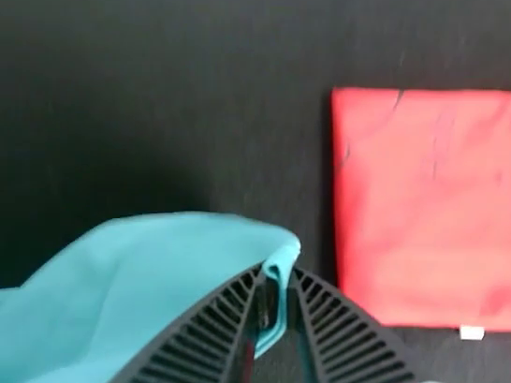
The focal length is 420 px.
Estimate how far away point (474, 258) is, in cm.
25.8
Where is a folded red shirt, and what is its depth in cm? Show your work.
Pixel: (449, 201)
Endpoints: (465, 91), (465, 325)
Span in the image = 325 - 91 = 234 px
Physical span ≈ 15.4 cm
Depth = focal length × physical span / span in the image = 420 × 15.4 / 234 = 27.6 cm
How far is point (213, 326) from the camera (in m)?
0.10
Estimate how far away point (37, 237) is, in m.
0.27
